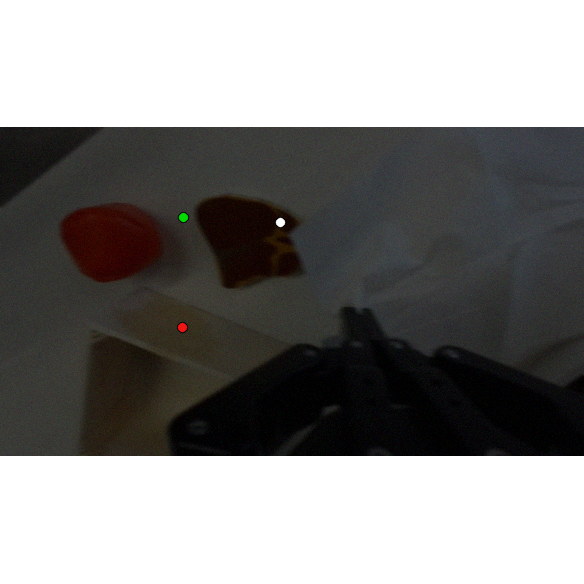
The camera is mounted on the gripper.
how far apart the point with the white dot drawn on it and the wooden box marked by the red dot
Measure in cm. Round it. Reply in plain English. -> roughly 10 cm
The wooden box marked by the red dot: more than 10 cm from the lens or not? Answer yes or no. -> yes
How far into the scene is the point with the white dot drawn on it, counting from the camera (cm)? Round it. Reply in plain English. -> It's roughly 22 cm from the lens.
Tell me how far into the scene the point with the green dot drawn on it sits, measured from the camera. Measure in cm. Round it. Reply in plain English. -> It's roughly 24 cm from the lens.
